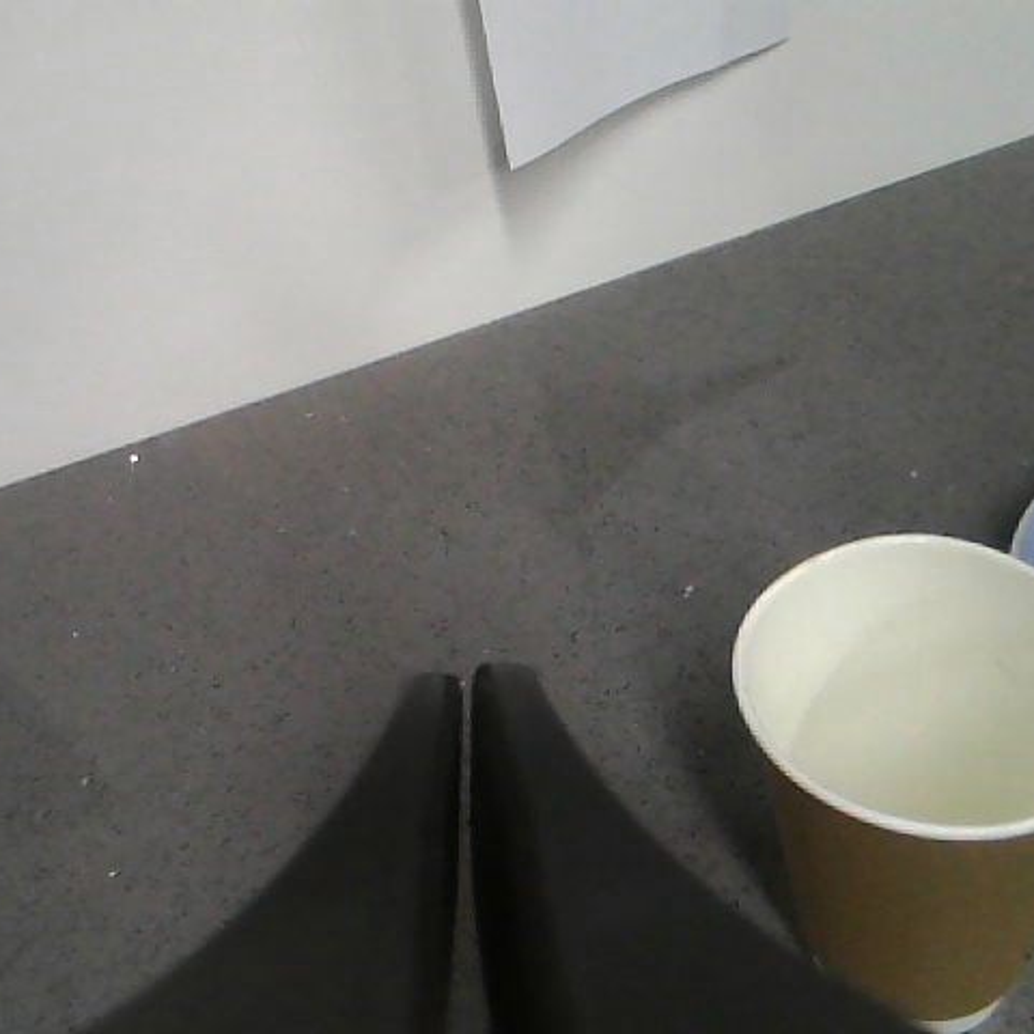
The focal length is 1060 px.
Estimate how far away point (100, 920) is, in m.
0.387
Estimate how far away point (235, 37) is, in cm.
53.4
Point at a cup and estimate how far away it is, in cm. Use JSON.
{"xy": [935, 755], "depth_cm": 30.2}
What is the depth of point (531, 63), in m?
0.518
